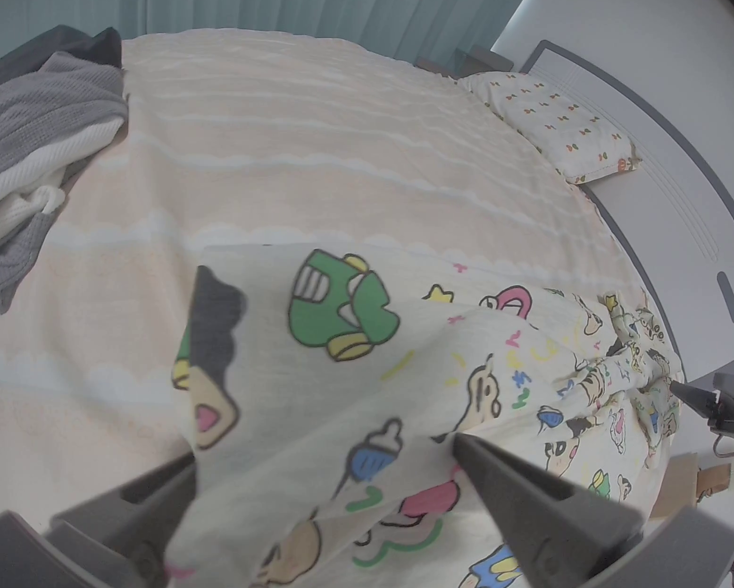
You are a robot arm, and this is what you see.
What depth would a depth sensor at the camera report for point x=558, y=359?
(1) 15.5 cm (2) 10.6 cm

1

How do point x=541, y=251 and point x=369, y=163 compare, which is closer to the camera?
(1) point x=369, y=163 (2) point x=541, y=251

1

whats closer to the camera point x=148, y=173 or point x=466, y=165
(1) point x=466, y=165 (2) point x=148, y=173

2

Is point x=204, y=179 out past 7.3 cm from the camera?
(1) Yes (2) No

1

Estimate the distance from the camera to point x=238, y=204.
(1) 25.0 cm (2) 11.8 cm

2

I'm wondering how far point x=541, y=251 is from point x=369, y=163.
(1) 9.7 cm (2) 39.9 cm (3) 19.6 cm (4) 81.1 cm

3

